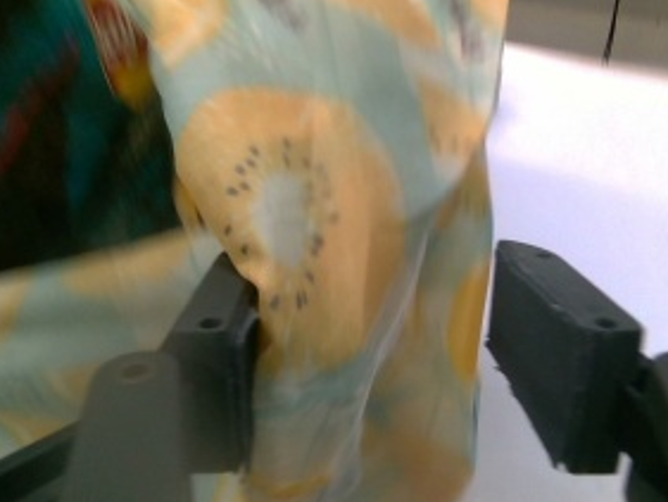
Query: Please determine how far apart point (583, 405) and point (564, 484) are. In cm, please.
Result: 15.0 centimetres
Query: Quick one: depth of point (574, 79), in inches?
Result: 16.9 inches
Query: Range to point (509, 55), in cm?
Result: 47.5 centimetres
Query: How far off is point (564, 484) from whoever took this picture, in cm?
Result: 19.4 centimetres
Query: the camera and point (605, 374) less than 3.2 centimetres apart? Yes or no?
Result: no
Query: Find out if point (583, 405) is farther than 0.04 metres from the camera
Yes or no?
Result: yes
